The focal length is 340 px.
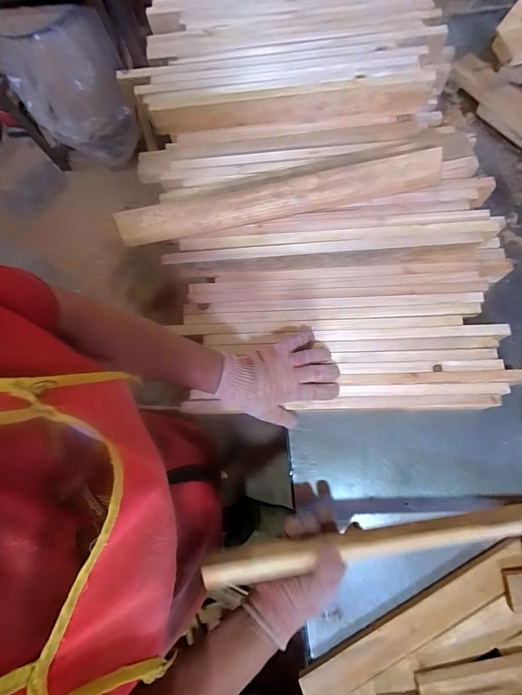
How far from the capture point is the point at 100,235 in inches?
67.30

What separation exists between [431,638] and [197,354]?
1.760 ft

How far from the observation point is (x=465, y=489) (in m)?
0.515

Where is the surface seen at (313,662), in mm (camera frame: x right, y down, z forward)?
(81, 482, 482)

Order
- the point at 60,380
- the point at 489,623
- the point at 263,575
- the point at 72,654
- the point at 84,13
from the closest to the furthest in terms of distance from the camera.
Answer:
the point at 72,654, the point at 60,380, the point at 263,575, the point at 489,623, the point at 84,13

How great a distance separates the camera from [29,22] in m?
1.171

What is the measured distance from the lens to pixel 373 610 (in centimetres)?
49.4

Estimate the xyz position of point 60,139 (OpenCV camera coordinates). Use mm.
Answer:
(-837, -869, 1581)

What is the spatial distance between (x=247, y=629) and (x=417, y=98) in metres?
0.870

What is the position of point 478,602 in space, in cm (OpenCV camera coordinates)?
(32.5, 38.0, 45.8)

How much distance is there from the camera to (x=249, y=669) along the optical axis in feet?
1.115

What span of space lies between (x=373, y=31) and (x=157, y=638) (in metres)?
0.925

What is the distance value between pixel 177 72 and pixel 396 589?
96.7 cm

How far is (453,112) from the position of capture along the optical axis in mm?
707

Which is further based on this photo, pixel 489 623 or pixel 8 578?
pixel 489 623

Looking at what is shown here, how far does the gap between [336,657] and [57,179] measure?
218.7 centimetres

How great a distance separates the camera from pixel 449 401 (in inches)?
20.03

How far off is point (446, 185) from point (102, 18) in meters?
1.315

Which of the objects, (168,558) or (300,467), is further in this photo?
(300,467)

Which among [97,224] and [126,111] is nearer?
[126,111]

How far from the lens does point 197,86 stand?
66.2cm

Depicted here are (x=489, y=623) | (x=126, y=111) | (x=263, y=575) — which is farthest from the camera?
(x=126, y=111)

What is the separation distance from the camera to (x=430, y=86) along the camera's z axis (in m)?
0.622
